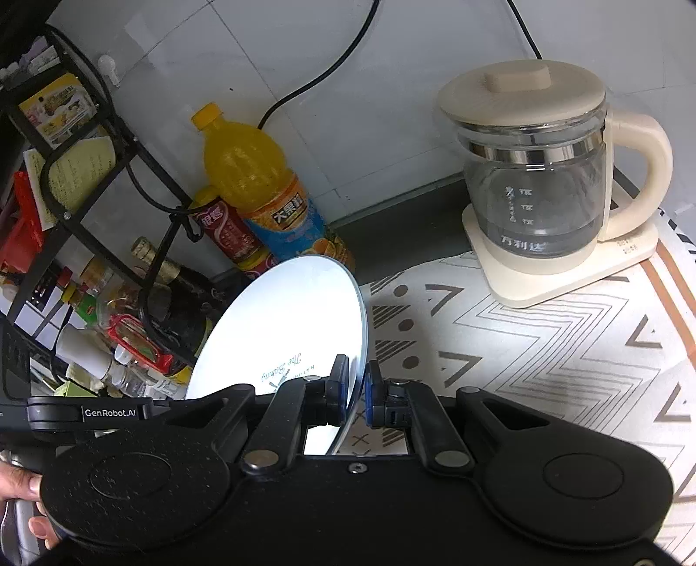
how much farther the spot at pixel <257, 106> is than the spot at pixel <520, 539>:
28.8 cm
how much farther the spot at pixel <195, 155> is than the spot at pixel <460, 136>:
11.0 cm
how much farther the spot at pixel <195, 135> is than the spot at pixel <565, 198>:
11.6 cm
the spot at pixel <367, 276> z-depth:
42.9 cm
